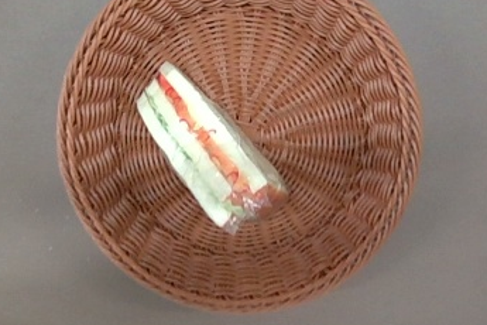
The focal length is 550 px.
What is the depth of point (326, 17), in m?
0.431
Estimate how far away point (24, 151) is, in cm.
49.2
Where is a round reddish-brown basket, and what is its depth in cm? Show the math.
Location: (270, 33)
Opposite edges: (106, 8), (373, 251)
Span in the image = sqrt((373 - 106)^2 + (251 - 8)^2) = 361 px
Real span: about 28.7 cm
Depth = focal length * real span / span in the image = 550 * 28.7 / 361 = 43.7 cm
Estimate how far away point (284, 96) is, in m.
0.465
